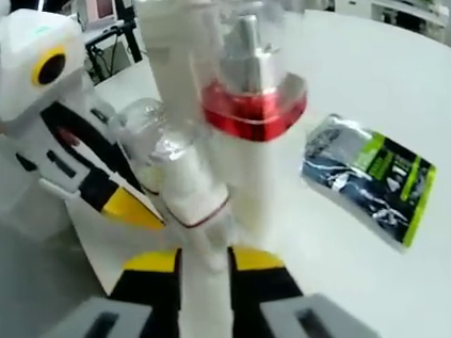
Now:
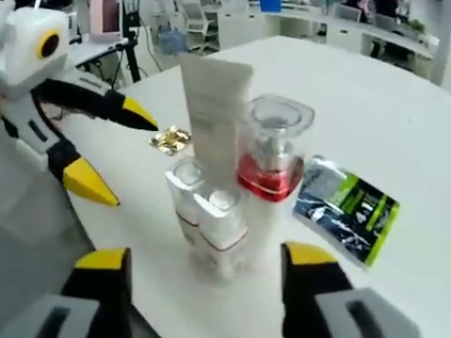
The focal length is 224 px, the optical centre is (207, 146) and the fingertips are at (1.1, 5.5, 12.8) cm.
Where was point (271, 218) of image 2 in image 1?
[262, 171]
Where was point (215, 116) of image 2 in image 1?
[172, 35]
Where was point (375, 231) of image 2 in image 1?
[412, 202]
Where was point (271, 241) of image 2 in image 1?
[273, 211]
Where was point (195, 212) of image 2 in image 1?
[150, 173]
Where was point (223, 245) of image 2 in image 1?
[191, 218]
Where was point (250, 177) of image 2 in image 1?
[218, 107]
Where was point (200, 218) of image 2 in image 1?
[157, 179]
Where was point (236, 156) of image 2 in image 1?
[197, 82]
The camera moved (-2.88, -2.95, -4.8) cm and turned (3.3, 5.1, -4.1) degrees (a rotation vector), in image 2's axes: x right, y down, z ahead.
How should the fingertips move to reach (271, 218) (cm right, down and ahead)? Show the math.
In image 1: (262, 171)
Lens distortion: too large to triangulate
Depth ≈ 13.6 cm
Right of the camera ≈ 4.1 cm
Down from the camera ≈ 4.7 cm
From the fingertips = (right, down, depth) − fingertips = (4.1, 4.7, 13.6) − (1.1, 5.5, 12.8) = (3.0, -0.8, 0.8) cm
Would closing now pinch that exact spot? maybe
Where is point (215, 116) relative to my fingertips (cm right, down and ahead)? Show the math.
In image 1: (172, 35)
Lens distortion: too large to triangulate
Depth ≈ 14.4 cm
Right of the camera = (x − centre x) × depth ÷ focal length = (215 − 207) × 14.4 ÷ 224 = 0.5 cm
Down from the camera = (y − centre y) × depth ÷ focal length = (116 − 146) × 14.4 ÷ 224 = -1.9 cm
From the fingertips = (right, down, depth) − fingertips = (0.5, -1.9, 14.4) − (1.1, 5.5, 12.8) = (-0.6, -7.4, 1.6) cm
Would closing now pinch that exact spot? no
